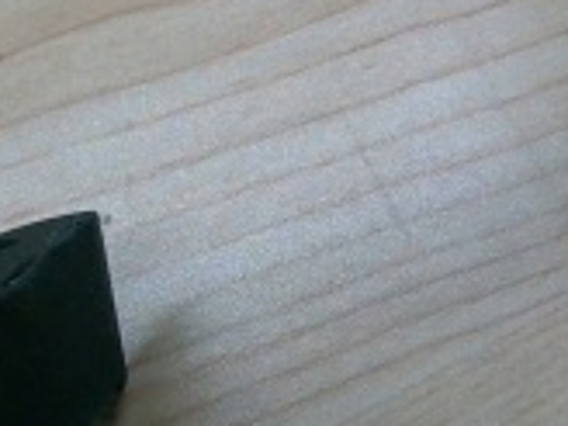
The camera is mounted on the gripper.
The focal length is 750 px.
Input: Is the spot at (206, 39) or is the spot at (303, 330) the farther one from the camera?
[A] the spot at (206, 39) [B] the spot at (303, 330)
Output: [A]
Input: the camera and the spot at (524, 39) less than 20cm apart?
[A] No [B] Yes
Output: [B]
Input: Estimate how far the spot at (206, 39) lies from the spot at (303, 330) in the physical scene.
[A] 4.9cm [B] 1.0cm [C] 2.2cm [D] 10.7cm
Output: [A]
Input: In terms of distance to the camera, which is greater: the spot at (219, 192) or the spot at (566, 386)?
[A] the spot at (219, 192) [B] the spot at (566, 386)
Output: [A]
